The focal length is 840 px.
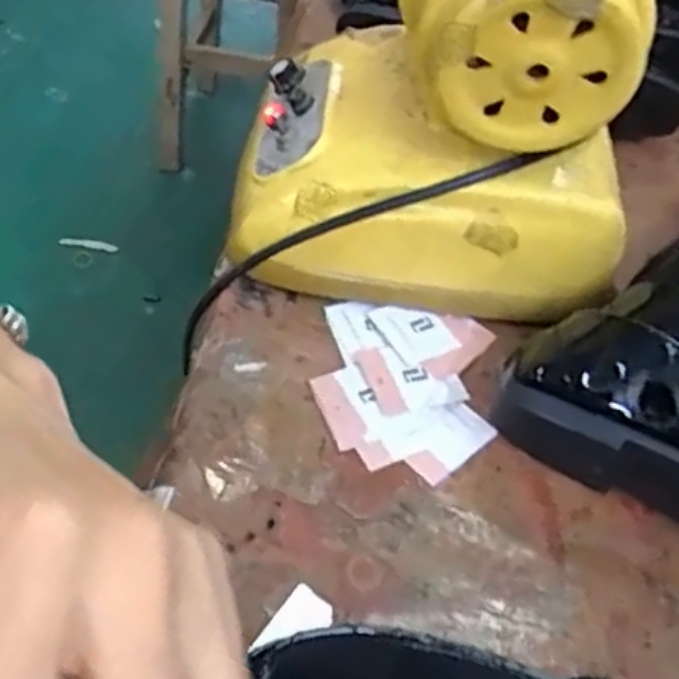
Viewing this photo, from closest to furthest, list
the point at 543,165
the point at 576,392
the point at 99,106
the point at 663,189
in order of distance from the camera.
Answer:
the point at 576,392 → the point at 543,165 → the point at 663,189 → the point at 99,106

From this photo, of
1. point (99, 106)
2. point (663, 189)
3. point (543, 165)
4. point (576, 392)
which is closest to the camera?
point (576, 392)

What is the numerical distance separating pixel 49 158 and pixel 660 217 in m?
1.598

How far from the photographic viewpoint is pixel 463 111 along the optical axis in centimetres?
40.5

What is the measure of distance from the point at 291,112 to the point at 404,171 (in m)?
0.096

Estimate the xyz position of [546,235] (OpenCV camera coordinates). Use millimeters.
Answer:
(104, -54, 439)

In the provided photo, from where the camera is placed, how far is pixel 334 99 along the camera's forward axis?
18.83 inches

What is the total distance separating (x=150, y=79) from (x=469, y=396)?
153.3 cm

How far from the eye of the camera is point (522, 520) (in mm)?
408

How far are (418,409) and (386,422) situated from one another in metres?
0.019

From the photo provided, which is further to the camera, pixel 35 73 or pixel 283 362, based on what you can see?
pixel 35 73

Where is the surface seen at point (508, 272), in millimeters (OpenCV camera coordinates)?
(88, -36, 456)

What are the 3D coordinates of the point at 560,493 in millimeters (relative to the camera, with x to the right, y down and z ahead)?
(103, 72, 418)

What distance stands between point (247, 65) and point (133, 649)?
4.492 feet

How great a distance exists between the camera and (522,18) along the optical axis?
366 mm

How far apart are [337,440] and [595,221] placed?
17.0 cm

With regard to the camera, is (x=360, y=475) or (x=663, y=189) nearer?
(x=360, y=475)

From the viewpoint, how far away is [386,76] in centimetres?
49.7

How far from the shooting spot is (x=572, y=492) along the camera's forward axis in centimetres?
42.0

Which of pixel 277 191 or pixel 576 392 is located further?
pixel 277 191

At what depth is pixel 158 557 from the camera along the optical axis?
0.168m

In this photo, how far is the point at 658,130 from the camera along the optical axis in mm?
587

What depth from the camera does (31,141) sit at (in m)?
1.868
